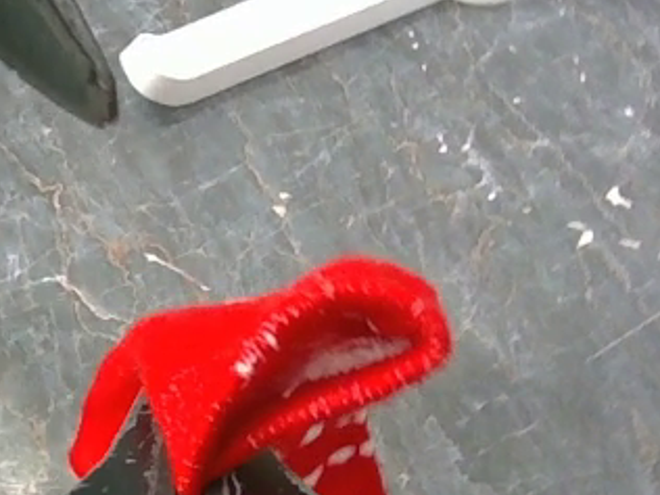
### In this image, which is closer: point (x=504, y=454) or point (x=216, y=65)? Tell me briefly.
It's point (x=504, y=454).

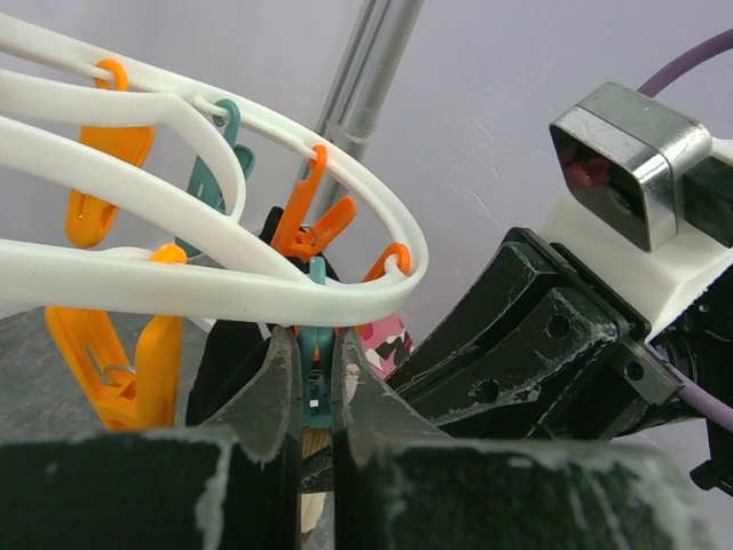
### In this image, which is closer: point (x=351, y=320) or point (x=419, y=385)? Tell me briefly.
It's point (x=351, y=320).

